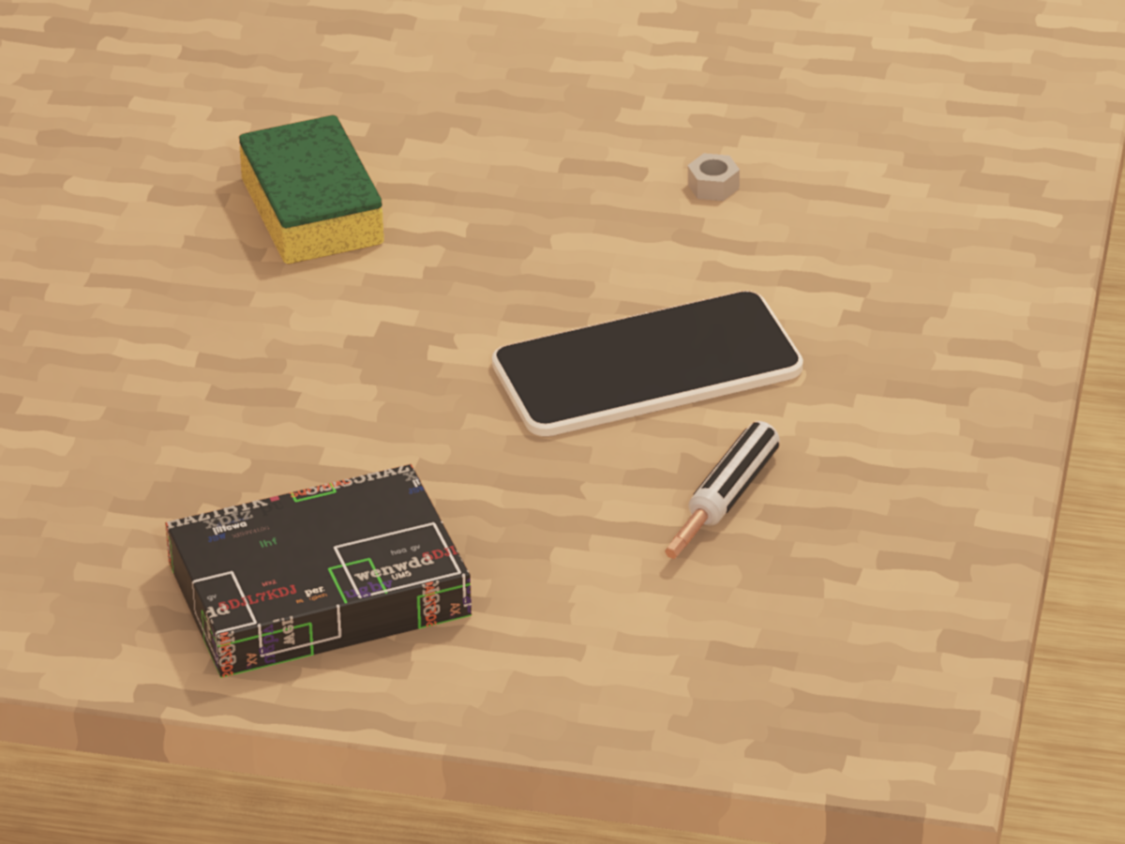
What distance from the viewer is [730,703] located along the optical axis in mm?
2220

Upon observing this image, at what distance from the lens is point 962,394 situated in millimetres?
2407

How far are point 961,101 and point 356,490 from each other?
0.509 metres

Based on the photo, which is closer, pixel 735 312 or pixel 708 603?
pixel 708 603

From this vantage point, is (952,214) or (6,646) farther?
(952,214)

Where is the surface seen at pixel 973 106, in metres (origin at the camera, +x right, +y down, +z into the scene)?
(0.238, -0.182, 2.614)

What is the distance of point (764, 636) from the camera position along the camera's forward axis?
7.409ft

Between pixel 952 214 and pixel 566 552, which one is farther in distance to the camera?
pixel 952 214

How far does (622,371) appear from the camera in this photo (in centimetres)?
241.2

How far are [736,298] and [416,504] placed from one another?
0.260 meters

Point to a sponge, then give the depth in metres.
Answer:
(311, 188), 2.506 metres

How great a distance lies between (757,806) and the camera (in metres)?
2.171

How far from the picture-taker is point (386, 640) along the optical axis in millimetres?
2260

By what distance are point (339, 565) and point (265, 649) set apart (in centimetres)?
5.9

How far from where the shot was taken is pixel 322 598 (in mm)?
2241

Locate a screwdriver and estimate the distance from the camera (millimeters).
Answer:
(727, 481), 2323 millimeters

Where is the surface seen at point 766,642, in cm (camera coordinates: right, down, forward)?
(10.2, 11.0, 225.5)

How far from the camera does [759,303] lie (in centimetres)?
245.7

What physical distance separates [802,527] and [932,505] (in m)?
0.069
